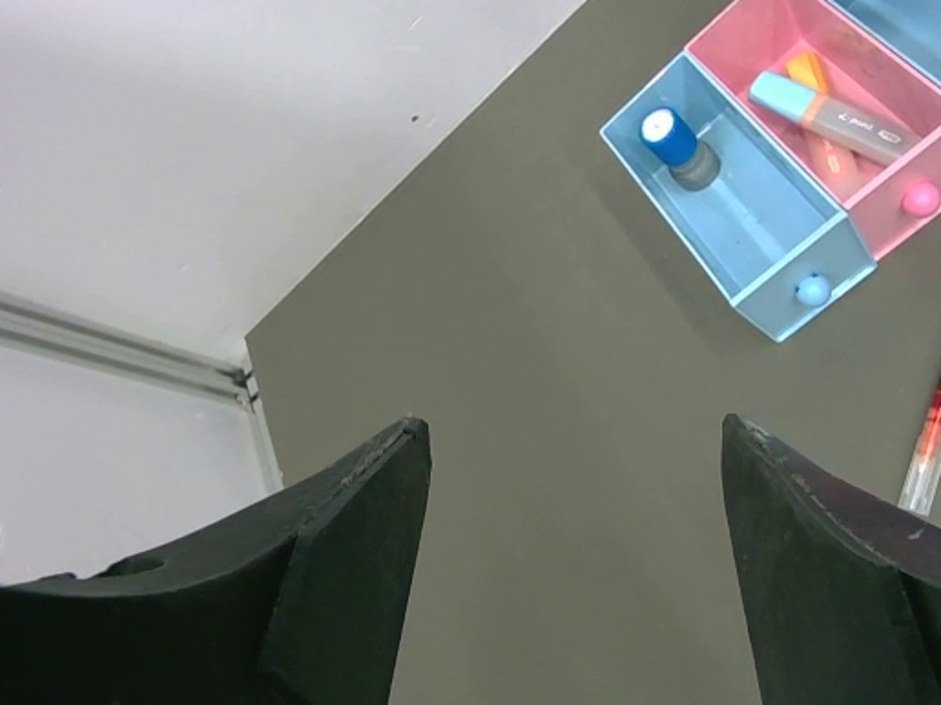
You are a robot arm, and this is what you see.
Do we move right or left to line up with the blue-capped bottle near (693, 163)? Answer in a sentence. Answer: In this image, the blue-capped bottle near (693, 163) sits on the gripper's right.
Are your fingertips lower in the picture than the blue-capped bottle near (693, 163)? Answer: Yep.
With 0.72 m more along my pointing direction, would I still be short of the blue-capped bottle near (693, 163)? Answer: nope
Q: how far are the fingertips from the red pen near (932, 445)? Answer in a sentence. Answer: The Euclidean distance from the gripper fingertips to the red pen near (932, 445) is 0.296 m.
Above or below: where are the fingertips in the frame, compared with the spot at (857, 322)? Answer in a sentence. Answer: In the frame, the fingertips are below the spot at (857, 322).
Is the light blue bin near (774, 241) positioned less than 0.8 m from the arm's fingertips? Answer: yep
